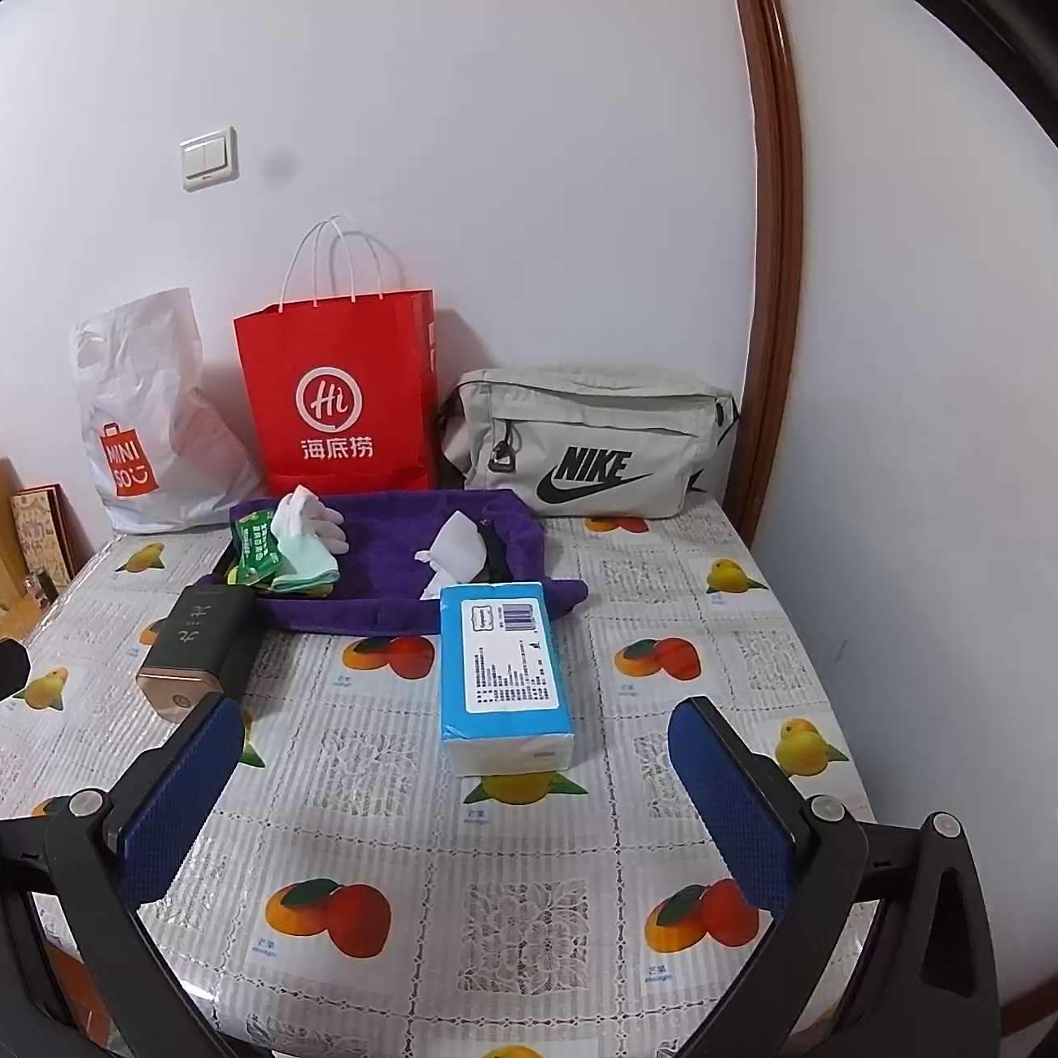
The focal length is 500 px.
Q: Which way along the image's horizontal axis does the green packet need to go to meet the blue tissue pack? Reply with left or right.
A: right
Q: Hey, the place where the blue tissue pack @ (x=508, y=721) is: how would the purple towel @ (x=381, y=578) have to move to get there, in the camera's left/right, up/down and forward/back? Measure in cm. Use signs: + is right and down and forward.
A: (+11.6, +8.5, -21.4)
Q: Would a 4 cm gap between the fingers be too small for the blue tissue pack?
A: yes
Q: If a person carried the blue tissue pack to the green packet, would they be moving it farther from the camera or closer to the camera?
A: farther
Q: To get the blue tissue pack to the green packet, which way does it have to go in the frame: down or up?
A: up
